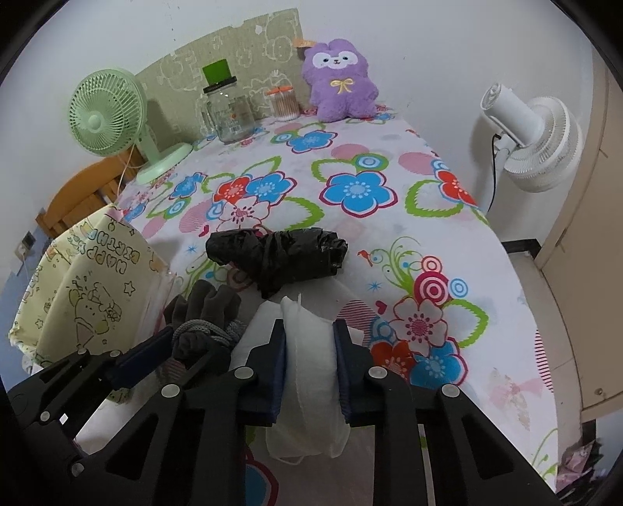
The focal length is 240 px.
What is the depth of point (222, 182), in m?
0.328
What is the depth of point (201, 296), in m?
0.145
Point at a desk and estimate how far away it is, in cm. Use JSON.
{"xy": [389, 217], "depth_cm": 21.1}
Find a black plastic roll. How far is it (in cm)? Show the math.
Location: (278, 256)
Endpoints: (213, 261), (341, 264)
Size in pixels = √((341 − 213)² + (264 − 261)²) = 128 px
True size ≈ 9.8 cm
Depth = focal length × true size ÷ size in pixels = 240 × 9.8 ÷ 128 = 18.4 cm
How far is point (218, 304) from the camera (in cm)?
14.1
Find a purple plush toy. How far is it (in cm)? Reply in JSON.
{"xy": [338, 81], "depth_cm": 35.4}
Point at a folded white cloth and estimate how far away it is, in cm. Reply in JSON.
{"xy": [307, 389], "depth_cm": 9.2}
